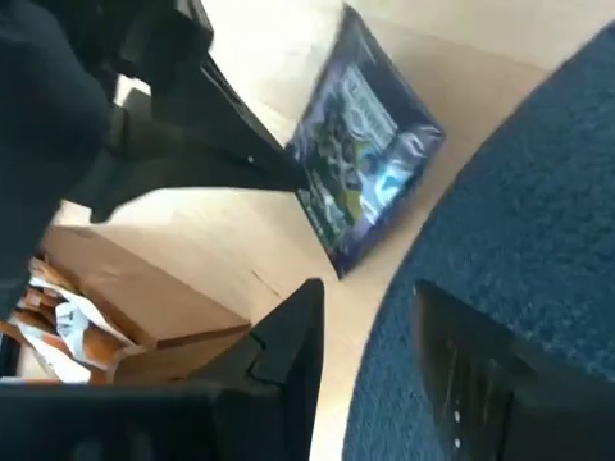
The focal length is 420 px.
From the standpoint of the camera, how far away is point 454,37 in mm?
133

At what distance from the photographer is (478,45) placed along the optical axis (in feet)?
0.418

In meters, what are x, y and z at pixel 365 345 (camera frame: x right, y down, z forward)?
(0.022, 0.044, 0.158)

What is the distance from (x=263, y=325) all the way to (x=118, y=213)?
27.9cm

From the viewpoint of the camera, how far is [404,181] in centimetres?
14.1

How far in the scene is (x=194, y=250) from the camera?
24.4 centimetres

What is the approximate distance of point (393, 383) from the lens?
14.7 centimetres

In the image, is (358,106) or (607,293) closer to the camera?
(607,293)

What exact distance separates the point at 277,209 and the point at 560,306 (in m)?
0.122

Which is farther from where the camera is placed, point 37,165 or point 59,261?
point 59,261

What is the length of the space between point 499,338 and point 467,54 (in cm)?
9.8

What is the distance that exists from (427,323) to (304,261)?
9.6cm

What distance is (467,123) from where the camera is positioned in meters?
0.130

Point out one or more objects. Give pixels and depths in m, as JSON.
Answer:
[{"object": "tray", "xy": [126, 288], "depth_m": 0.219}, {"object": "disc", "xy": [364, 147], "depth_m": 0.152}]

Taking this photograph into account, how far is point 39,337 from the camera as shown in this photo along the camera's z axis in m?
0.195

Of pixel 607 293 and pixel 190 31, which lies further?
pixel 190 31

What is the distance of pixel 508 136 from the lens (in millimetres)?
119

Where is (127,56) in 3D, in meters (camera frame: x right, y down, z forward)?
(-0.055, -0.053, 0.130)
